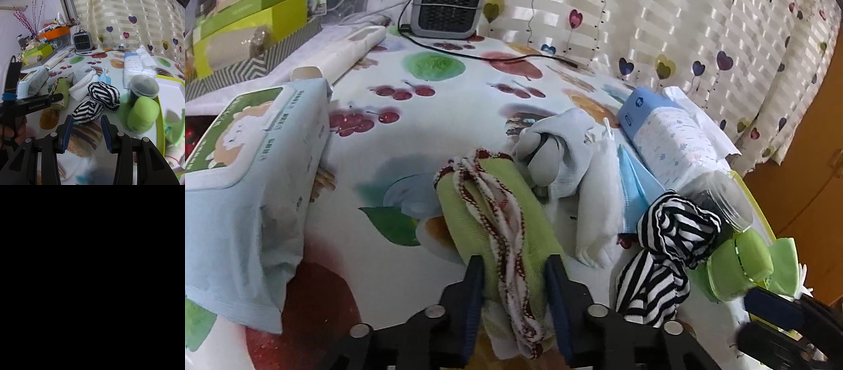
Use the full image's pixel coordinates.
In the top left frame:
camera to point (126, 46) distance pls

~544 mm

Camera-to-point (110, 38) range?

~541 mm

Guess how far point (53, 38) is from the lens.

~605 mm

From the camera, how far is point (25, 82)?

~250 mm

